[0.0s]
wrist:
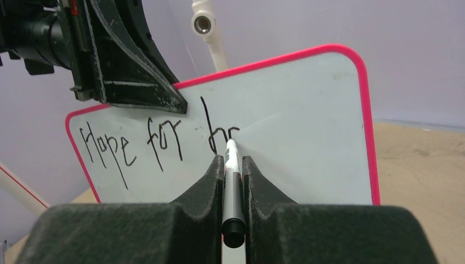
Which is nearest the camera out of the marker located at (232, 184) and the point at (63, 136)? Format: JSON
{"estimate": "marker located at (232, 184)"}
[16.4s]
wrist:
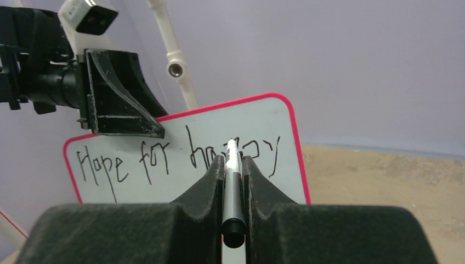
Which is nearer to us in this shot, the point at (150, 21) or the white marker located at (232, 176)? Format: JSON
{"estimate": "white marker located at (232, 176)"}
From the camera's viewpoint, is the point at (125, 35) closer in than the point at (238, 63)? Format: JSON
{"estimate": false}
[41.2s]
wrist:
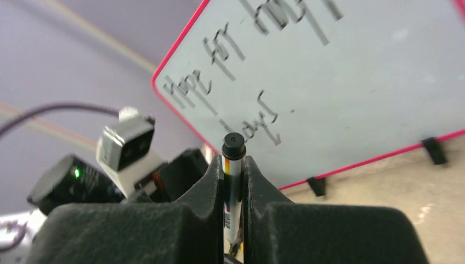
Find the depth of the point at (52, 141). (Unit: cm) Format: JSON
{"estimate_cm": 63.8}
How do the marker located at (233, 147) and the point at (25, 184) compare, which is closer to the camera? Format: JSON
{"estimate": "marker located at (233, 147)"}
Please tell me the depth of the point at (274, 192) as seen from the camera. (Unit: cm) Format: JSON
{"estimate_cm": 9.0}
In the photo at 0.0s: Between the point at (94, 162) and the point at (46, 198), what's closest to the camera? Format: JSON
{"estimate": "point at (94, 162)"}
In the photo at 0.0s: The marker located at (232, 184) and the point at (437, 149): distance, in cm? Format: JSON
{"estimate_cm": 45.5}
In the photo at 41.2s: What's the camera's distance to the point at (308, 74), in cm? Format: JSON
{"estimate_cm": 26.5}
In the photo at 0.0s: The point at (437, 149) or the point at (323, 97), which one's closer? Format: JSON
{"estimate": "point at (323, 97)"}
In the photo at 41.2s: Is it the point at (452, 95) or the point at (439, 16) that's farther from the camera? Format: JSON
{"estimate": "point at (452, 95)"}
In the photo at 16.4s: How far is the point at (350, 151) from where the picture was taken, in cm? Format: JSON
{"estimate_cm": 58.0}
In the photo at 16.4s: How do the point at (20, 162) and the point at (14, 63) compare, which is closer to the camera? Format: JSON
{"estimate": "point at (14, 63)"}
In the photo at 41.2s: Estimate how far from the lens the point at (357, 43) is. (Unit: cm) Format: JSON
{"estimate_cm": 22.6}
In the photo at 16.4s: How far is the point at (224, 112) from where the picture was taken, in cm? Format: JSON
{"estimate_cm": 28.5}
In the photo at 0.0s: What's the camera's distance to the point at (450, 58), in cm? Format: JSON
{"estimate_cm": 40.7}
